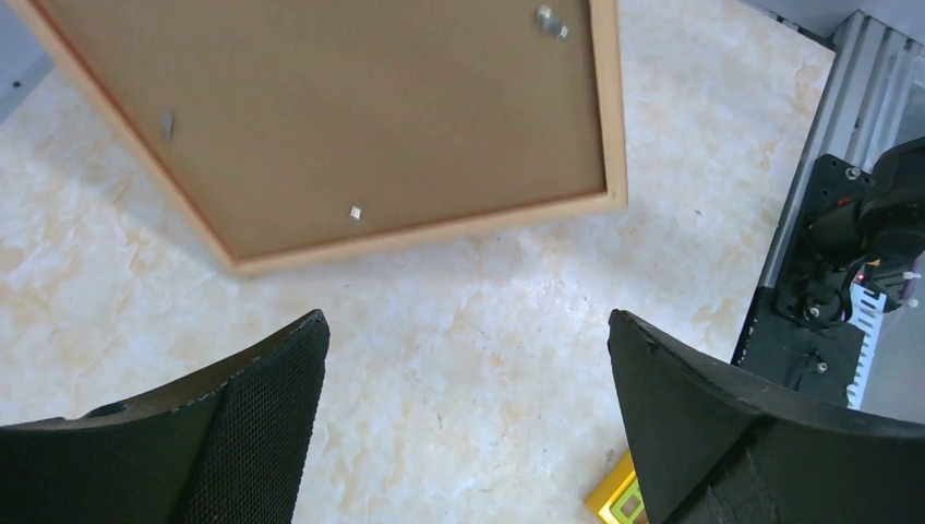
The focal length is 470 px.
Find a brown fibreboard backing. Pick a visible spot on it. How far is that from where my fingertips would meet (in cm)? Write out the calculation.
Where the fingertips would meet: pixel (470, 323), depth ≈ 14.9 cm
Brown fibreboard backing: pixel (403, 108), depth ≈ 32.0 cm
Ahead = object depth - fingertip depth = 32.0 - 14.9 = 17.1 cm
Right of the fingertips ≈ -4.6 cm
Down from the fingertips ≈ -12.4 cm
Distance = √(ahead² + right² + down²) = √(17.1² + (-4.6)² + (-12.4)²) = 21.6 cm
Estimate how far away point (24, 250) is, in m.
0.398
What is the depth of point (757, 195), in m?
0.507
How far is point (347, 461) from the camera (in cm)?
39.5
